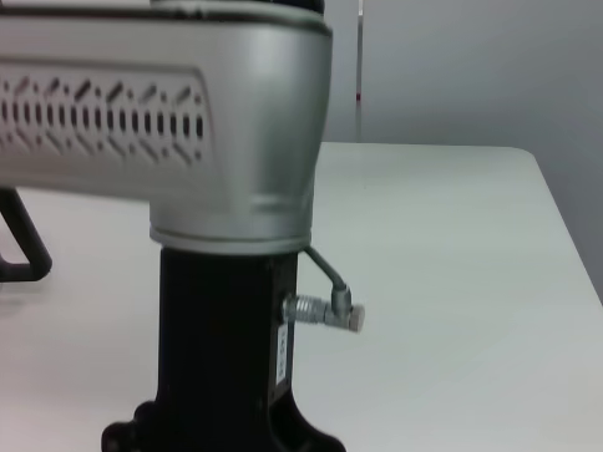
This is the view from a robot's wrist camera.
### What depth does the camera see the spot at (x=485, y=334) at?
Seen from the camera, the spot at (x=485, y=334) lies at a depth of 51.1 cm.

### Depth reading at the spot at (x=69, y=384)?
Relative to the camera, the spot at (x=69, y=384) sits at a depth of 47.3 cm.

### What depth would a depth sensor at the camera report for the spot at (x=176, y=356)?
The distance between the camera and the spot at (x=176, y=356) comes out to 21.4 cm.

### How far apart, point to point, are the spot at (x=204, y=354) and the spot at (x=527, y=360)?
The estimated distance from the spot at (x=527, y=360) to the spot at (x=204, y=354) is 32.6 cm.

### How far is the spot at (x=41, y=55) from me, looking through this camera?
Seen from the camera, the spot at (x=41, y=55) lies at a depth of 19.5 cm.

